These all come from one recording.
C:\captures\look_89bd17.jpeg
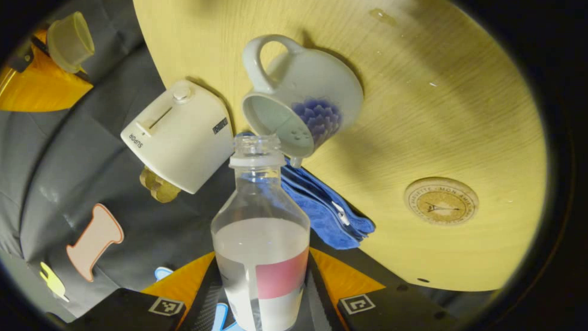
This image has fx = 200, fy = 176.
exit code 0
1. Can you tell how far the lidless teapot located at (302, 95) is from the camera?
About 111 mm
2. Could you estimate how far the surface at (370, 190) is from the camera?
About 272 mm
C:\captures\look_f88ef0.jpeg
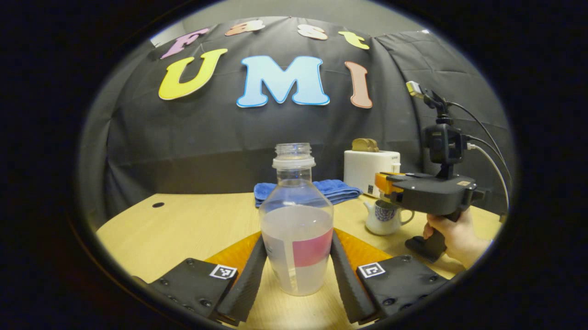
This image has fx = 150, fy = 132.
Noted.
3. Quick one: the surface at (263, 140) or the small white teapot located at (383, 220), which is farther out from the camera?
The surface at (263, 140)
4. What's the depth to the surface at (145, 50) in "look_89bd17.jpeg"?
About 353 mm
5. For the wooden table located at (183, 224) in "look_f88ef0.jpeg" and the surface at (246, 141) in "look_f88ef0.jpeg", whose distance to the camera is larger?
The surface at (246, 141) in "look_f88ef0.jpeg"
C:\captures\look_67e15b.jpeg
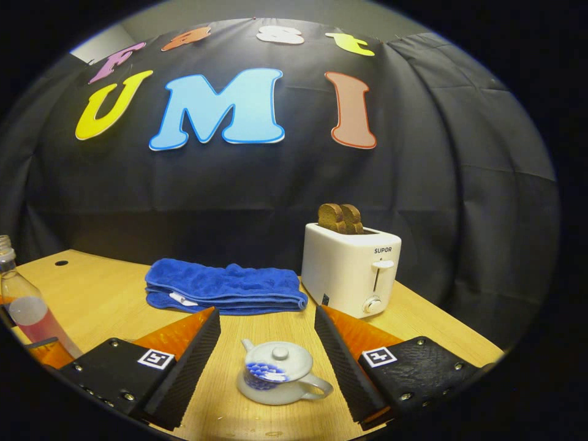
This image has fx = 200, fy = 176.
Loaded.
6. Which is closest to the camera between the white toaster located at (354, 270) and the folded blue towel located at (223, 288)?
The white toaster
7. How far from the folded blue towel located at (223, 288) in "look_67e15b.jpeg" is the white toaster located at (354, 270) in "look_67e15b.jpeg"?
About 235 mm
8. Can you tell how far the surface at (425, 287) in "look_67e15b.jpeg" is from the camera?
About 477 mm
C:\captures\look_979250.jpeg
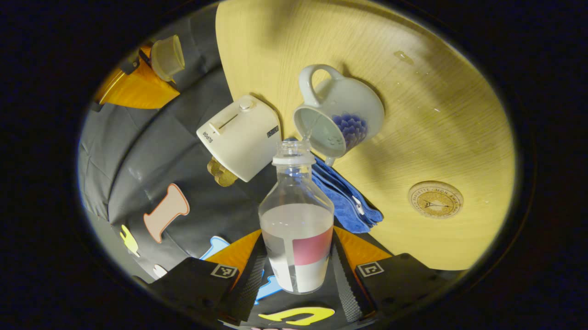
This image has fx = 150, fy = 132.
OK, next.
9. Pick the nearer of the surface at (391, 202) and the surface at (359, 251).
The surface at (359, 251)
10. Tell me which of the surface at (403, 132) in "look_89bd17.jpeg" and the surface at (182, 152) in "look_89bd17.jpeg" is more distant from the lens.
The surface at (182, 152) in "look_89bd17.jpeg"
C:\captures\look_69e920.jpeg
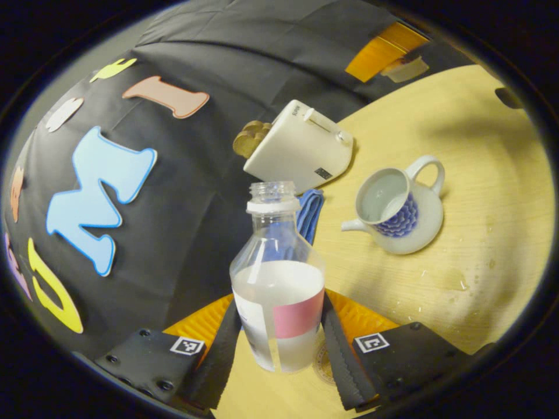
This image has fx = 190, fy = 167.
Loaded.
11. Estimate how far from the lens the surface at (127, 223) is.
About 339 mm
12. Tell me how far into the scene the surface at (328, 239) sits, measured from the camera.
About 314 mm
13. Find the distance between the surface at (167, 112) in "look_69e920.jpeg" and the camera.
About 390 mm
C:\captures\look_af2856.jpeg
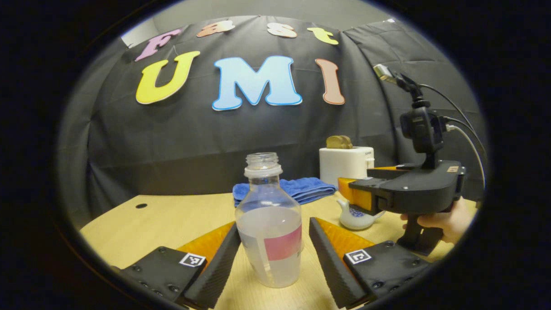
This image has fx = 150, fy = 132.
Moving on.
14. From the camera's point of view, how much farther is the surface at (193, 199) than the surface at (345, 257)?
About 443 mm
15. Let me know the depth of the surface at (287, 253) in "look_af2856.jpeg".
About 110 mm
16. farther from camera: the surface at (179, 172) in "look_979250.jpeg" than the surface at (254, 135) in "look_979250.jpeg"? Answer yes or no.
Yes
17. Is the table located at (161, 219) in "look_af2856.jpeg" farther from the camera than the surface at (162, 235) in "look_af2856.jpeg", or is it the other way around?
The table located at (161, 219) in "look_af2856.jpeg"
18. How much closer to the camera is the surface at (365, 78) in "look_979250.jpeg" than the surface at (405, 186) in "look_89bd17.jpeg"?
102 mm
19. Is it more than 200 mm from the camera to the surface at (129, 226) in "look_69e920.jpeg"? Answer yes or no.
Yes
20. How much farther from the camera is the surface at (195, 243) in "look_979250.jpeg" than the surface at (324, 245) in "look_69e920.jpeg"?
52 mm
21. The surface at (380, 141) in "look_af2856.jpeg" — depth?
About 677 mm
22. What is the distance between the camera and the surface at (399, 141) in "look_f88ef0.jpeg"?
About 646 mm
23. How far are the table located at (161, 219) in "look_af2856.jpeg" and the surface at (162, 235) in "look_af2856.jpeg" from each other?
About 109 mm
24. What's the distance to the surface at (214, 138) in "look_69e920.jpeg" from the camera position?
About 440 mm
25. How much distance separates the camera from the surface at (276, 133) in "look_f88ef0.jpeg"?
About 546 mm
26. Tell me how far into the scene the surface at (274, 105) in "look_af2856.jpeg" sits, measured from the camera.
About 575 mm
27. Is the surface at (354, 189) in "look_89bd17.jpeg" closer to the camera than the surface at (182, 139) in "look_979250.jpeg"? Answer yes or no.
Yes
